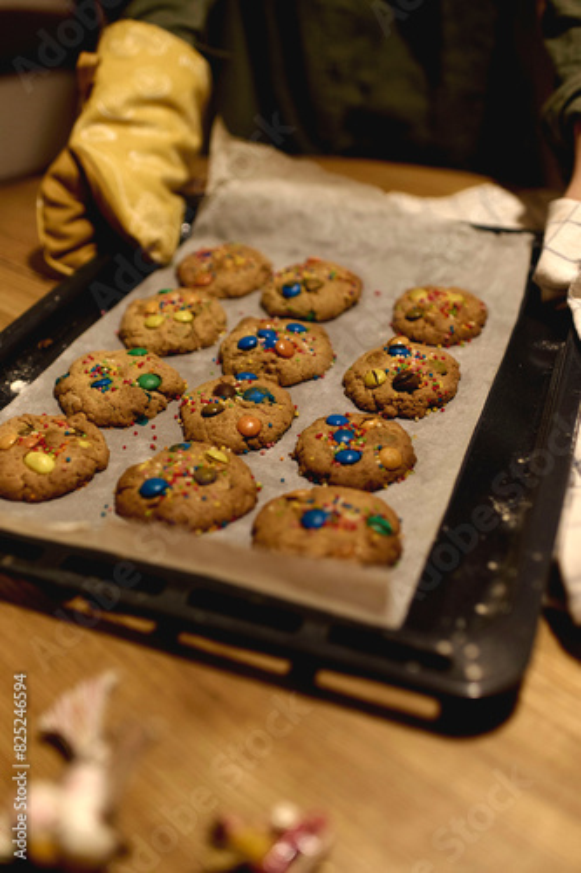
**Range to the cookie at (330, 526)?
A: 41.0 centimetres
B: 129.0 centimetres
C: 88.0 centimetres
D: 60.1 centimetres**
D

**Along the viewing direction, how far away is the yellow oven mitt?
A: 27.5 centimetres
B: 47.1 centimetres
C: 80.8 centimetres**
C

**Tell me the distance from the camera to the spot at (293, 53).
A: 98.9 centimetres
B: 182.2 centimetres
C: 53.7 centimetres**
A

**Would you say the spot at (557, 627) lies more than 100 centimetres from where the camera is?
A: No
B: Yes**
A

